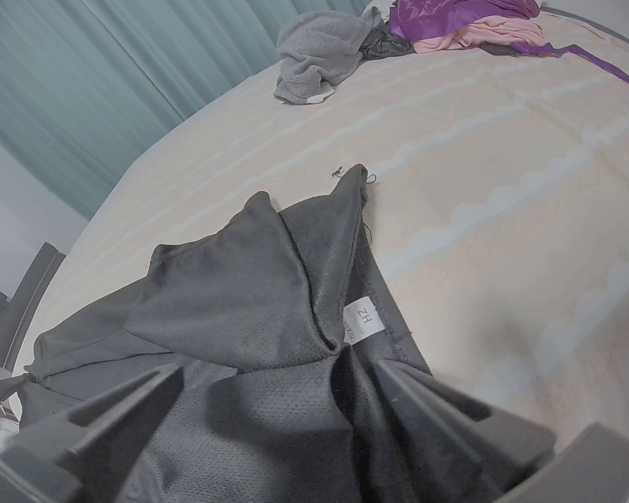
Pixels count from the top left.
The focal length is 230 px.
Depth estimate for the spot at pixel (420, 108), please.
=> 202 millimeters.
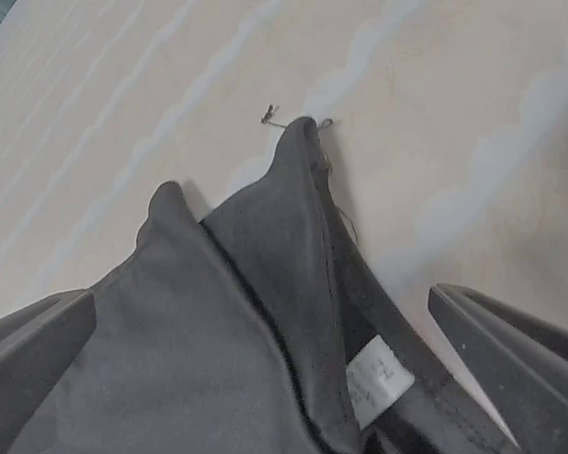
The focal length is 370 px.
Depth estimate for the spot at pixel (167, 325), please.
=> 184 millimeters.
